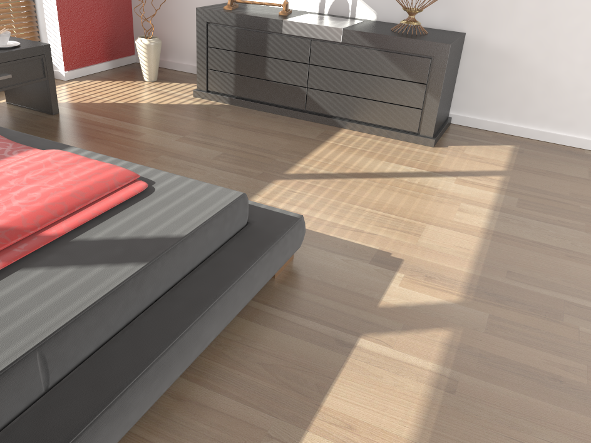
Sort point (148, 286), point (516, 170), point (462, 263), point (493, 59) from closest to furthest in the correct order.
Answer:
1. point (148, 286)
2. point (462, 263)
3. point (516, 170)
4. point (493, 59)

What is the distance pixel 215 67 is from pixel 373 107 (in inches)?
45.4

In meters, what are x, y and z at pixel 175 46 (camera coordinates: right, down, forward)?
(-0.99, -1.44, 4.55)

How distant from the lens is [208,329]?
5.10ft

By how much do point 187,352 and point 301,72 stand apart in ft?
8.18

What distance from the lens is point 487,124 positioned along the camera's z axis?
12.3 feet

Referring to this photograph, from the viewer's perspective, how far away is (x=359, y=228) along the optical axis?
2.40m

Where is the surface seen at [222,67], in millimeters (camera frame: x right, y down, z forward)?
(-501, -1054, 3800)

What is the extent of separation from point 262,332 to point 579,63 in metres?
2.78

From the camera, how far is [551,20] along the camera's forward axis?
3356mm

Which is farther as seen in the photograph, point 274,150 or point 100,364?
point 274,150

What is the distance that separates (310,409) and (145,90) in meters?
3.15

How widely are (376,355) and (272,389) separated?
1.15ft

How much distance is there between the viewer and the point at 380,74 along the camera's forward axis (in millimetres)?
3361

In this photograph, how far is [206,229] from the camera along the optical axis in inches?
68.0

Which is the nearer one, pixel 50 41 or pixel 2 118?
pixel 2 118

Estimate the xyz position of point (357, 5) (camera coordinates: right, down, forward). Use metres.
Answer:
(0.43, -1.48, 3.80)

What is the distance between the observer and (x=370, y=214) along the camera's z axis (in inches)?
99.7

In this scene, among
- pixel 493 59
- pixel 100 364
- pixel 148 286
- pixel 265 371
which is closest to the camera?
pixel 100 364

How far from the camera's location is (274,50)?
358cm

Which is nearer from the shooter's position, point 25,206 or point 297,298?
point 25,206

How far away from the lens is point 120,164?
81.1 inches

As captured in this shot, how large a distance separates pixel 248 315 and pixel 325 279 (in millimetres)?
358
